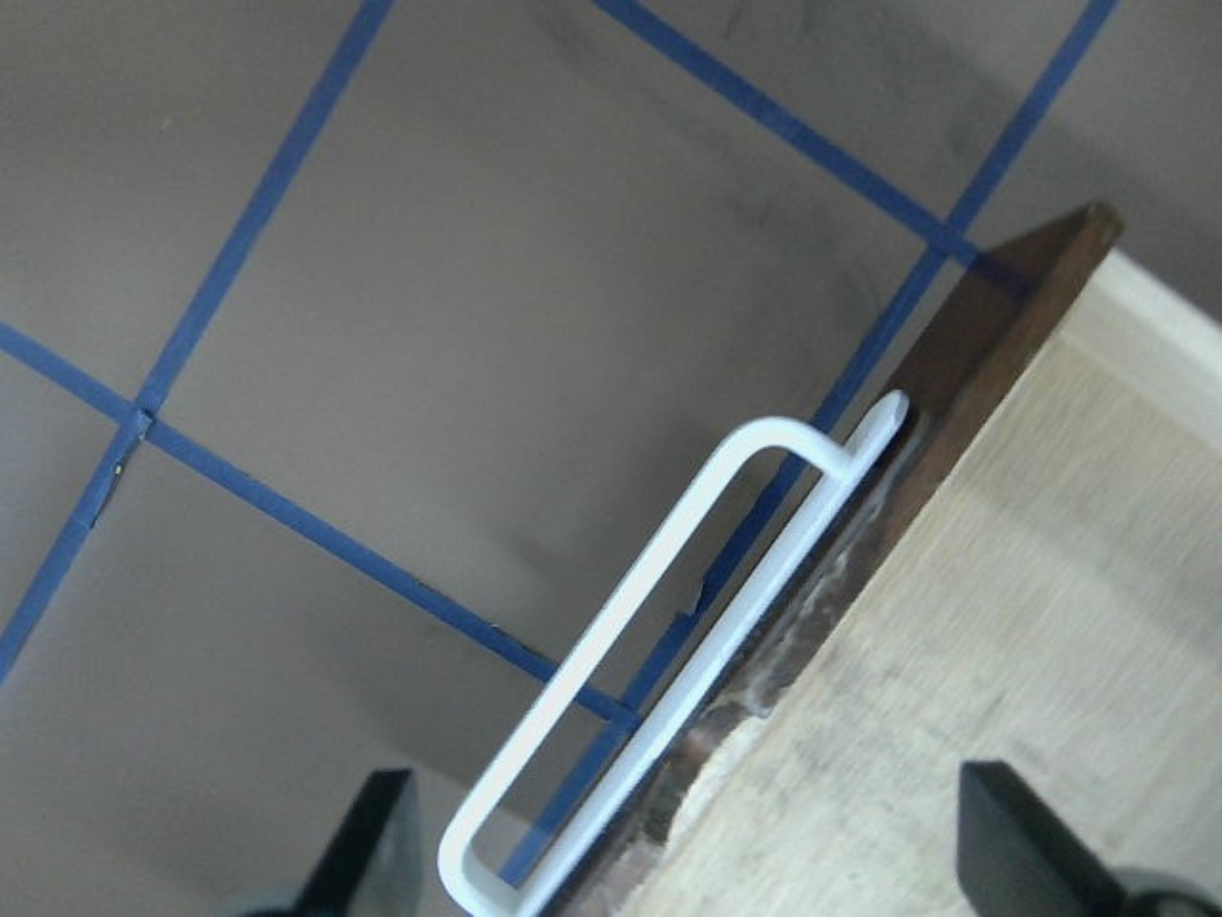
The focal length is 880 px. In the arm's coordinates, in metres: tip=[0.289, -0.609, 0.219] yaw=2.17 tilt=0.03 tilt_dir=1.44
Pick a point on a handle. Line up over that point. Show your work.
Handle: pixel (468, 879)
Going straight down, the gripper lands at: (631, 534)
Gap right in the picture ≈ -0.052 m
Gap up in the picture ≈ -0.071 m
Picture right, in the arm's axes = (cos(yaw), sin(yaw)) = (cos(2.17), sin(2.17)) = (-0.564, 0.826)
Picture up, in the arm's axes = (-sin(yaw), cos(yaw)) = (-0.826, -0.564)
Move = gap right × picture right + gap up × picture up = -0.052 × (-0.564, 0.826) + (-0.071) × (-0.826, -0.564) = (0.088, -0.003) m
Goal = tip + move = (0.289, -0.609) + (0.088, -0.003) = (0.377, -0.612) m
Length of the move = √(0.088² + (-0.003)²) = 0.088 m
Lined up before the move (within 0.02 m)? 0.088 ≥ 0.02, so no
